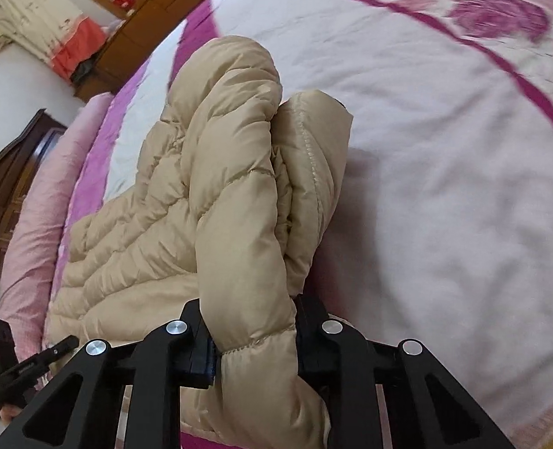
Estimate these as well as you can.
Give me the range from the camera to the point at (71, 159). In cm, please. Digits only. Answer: 97.2
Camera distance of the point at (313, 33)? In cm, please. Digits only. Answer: 27.9
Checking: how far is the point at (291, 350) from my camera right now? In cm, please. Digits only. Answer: 7.6
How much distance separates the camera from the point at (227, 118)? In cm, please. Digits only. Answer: 10.9
